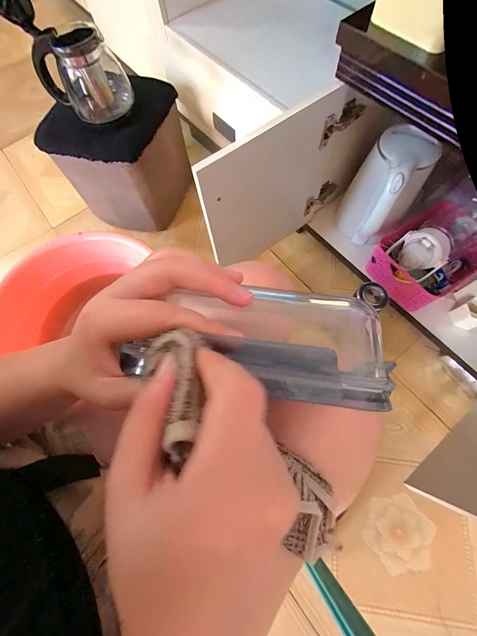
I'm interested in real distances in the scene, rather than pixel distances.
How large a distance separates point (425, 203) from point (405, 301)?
0.25 m

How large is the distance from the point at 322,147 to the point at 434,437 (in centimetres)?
67.7

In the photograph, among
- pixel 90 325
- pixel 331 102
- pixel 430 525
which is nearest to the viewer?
pixel 90 325

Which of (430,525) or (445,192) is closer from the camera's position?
(430,525)

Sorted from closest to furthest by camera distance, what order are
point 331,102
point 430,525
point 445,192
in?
point 331,102 → point 430,525 → point 445,192

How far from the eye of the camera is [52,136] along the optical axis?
621 millimetres

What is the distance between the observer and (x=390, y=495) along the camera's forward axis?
0.58 m

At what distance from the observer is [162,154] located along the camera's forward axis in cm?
65.2

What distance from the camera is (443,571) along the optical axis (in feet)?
1.72

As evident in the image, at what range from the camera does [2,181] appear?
3.063 ft

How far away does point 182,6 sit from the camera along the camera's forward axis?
70.0 centimetres

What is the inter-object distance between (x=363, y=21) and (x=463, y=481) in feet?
2.27

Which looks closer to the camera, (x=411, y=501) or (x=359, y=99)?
(x=359, y=99)

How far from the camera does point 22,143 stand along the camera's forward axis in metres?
0.97

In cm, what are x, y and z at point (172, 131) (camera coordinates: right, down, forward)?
(-16.6, -46.7, 67.0)

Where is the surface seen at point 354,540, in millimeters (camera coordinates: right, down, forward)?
(244, 468, 565)

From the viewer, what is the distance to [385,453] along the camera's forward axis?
61.3 cm

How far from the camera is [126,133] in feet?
2.05

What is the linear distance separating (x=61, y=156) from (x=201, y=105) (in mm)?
428

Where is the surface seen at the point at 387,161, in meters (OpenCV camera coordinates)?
(0.290, -0.305, 0.522)

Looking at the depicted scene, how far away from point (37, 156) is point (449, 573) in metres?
1.58

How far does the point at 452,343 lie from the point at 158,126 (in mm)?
881

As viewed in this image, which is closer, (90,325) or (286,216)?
(90,325)
